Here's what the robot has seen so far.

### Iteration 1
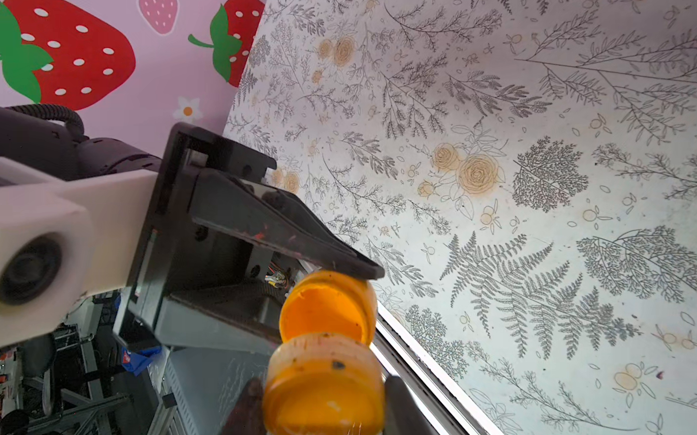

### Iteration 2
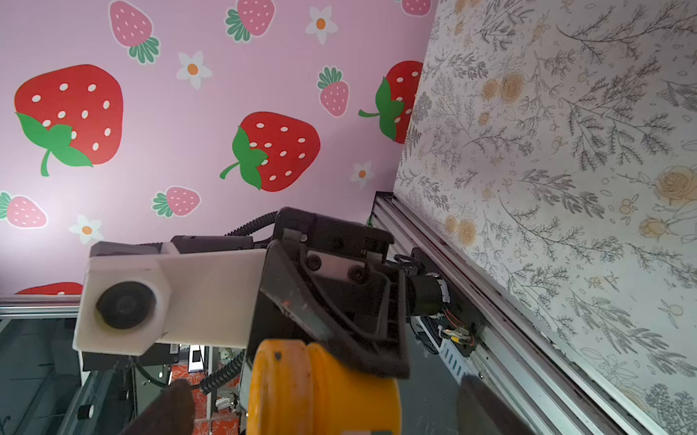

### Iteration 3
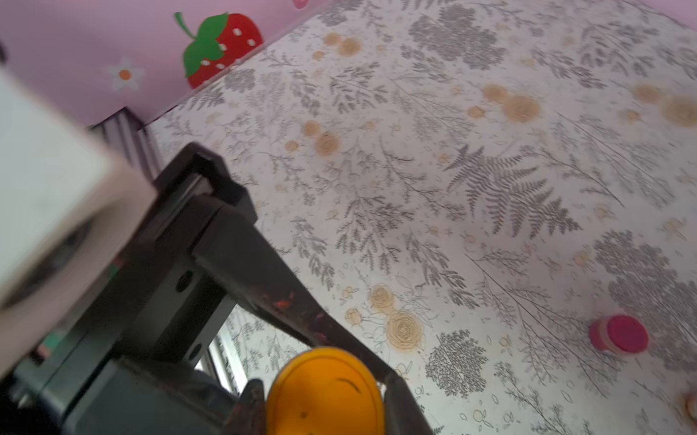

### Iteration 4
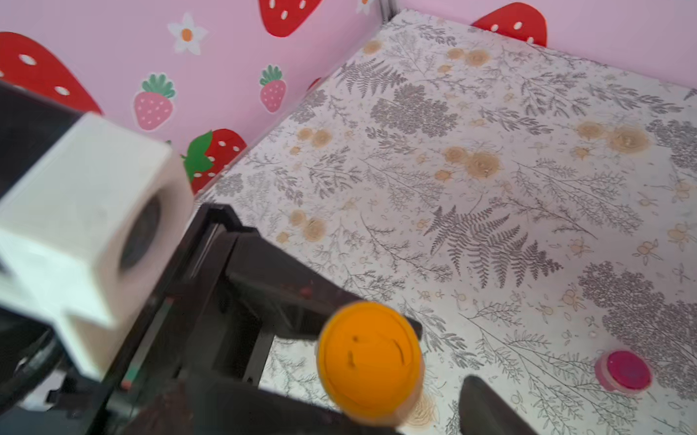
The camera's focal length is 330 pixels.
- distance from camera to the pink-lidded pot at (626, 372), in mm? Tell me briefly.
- 317 millimeters, roughly.
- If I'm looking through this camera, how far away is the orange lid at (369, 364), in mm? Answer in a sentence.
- The camera is 100 millimeters from the orange lid at (369, 364).
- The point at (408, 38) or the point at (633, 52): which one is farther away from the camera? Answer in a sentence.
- I think the point at (408, 38).
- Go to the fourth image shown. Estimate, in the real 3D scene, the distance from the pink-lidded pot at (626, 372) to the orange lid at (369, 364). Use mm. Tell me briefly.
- Estimated: 334 millimeters.
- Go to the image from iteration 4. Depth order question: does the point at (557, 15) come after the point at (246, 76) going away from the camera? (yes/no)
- No.
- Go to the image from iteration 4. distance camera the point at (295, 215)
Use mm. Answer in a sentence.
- The point at (295, 215) sits about 549 millimeters away.
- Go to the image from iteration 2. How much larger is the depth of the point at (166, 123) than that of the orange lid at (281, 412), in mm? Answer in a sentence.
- The point at (166, 123) is 530 millimeters farther back.
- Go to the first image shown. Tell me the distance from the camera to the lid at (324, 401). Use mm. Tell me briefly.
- About 79 millimeters from the camera.
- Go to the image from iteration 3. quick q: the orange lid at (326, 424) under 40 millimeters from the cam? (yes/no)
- No.
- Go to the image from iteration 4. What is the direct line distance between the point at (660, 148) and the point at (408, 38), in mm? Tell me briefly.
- About 441 millimeters, straight-line.
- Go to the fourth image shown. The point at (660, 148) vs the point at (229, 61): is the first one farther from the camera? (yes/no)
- No.
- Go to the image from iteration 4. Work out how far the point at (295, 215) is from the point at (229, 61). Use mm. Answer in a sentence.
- I'd say 304 millimeters.
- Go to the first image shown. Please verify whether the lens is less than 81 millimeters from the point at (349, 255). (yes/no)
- No.
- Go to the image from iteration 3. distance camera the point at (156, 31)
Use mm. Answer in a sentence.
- It's roughly 526 millimeters from the lens.
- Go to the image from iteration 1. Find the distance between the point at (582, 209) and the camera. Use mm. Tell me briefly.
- Somewhere near 299 millimeters.
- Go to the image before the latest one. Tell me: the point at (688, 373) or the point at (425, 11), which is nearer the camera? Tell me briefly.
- The point at (688, 373), it seems.
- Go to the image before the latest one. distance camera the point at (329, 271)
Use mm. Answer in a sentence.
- Its depth is about 415 millimeters.
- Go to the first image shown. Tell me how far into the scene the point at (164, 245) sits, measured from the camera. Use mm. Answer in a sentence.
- I'd estimate 136 millimeters.
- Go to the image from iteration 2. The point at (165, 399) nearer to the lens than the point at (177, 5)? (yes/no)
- Yes.
